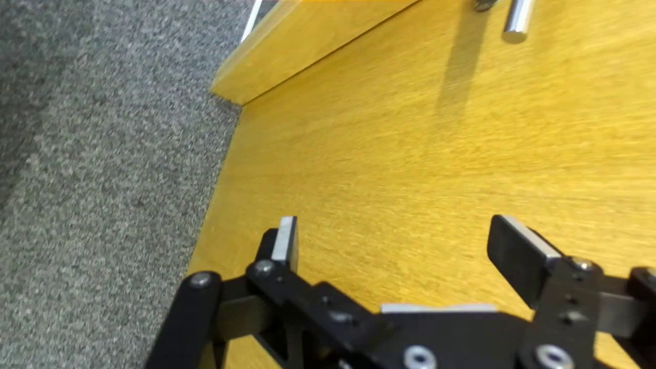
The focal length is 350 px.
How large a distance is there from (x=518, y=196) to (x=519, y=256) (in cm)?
17.8

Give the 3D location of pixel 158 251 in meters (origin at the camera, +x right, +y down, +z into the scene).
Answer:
(-0.505, 0.209, 1.079)

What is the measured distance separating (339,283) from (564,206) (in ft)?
0.887

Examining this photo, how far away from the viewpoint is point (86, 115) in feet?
3.229

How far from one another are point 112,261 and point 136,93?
49.8cm

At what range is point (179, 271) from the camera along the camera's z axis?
111.0 cm

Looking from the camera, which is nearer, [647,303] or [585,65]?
[647,303]

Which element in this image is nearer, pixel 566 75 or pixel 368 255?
pixel 566 75

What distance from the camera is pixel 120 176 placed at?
1028 mm

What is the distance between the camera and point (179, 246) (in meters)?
1.110

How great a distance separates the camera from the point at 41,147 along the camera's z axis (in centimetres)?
93.5

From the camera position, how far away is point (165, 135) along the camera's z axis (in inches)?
42.89

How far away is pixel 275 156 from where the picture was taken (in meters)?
0.787

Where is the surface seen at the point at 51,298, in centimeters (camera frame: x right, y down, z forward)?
(-73.1, 30.7, 94.5)

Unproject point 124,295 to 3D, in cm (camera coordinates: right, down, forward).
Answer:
(-58.4, 33.0, 103.2)

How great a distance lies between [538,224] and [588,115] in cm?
9.0

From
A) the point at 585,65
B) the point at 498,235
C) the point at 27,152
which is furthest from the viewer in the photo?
the point at 27,152

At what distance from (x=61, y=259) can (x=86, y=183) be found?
0.216m

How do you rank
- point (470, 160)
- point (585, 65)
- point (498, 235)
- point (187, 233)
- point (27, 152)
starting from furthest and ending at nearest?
point (187, 233)
point (27, 152)
point (470, 160)
point (585, 65)
point (498, 235)

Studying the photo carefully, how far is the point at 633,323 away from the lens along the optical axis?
105 mm

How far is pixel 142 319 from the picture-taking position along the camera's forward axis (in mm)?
1057

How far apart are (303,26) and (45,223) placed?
33.84 inches
